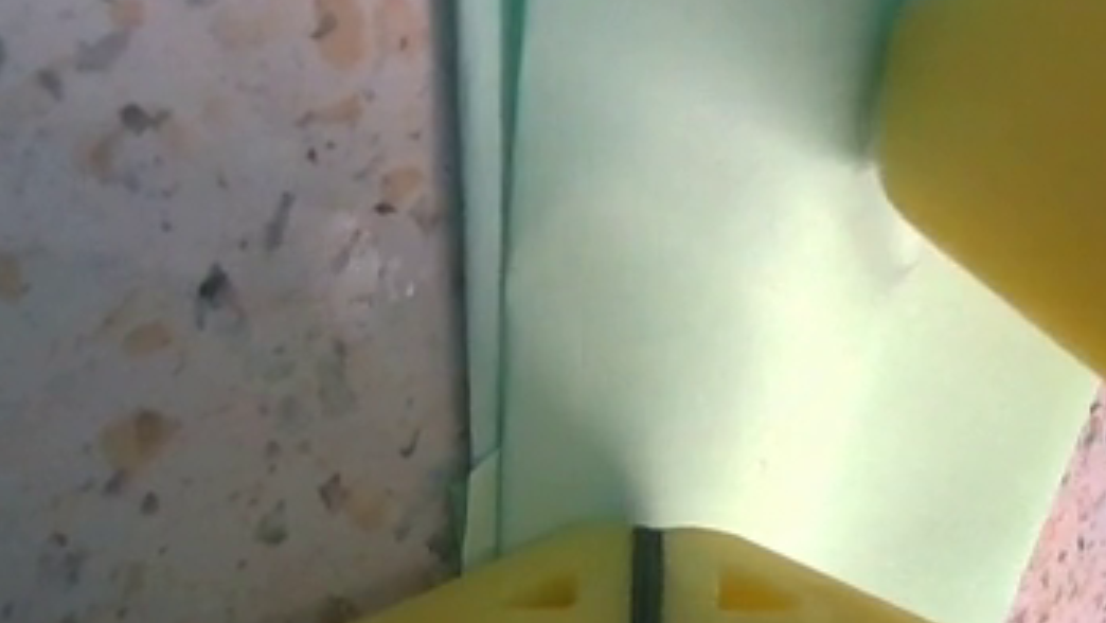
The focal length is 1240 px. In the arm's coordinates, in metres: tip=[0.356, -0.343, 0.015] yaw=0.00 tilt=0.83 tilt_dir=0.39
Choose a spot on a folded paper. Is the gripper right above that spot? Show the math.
Folded paper: at (729, 176)
Spot straight below the gripper: (609, 571)
Gap right in the image: about 0.008 m
Gap up in the image: about 0.031 m
Image right, in the arm's axes = (cos(yaw), sin(yaw)) = (cos(0.00), sin(0.00)) = (1.000, 0.000)
Image up, in the arm's axes = (-sin(yaw), cos(yaw)) = (0.000, 1.000)
Move = gap right * image right + gap up * image up = 0.008 * (1.000, 0.000) + 0.031 * (0.000, 1.000) = (0.008, 0.031) m
Target = tip + move = (0.356, -0.343) + (0.008, 0.031) = (0.364, -0.312) m
Length of the move = sqrt(0.008^2 + 0.031^2) = 0.032 m
Lined up (within 0.02 m)? 0.032 >= 0.02, so no
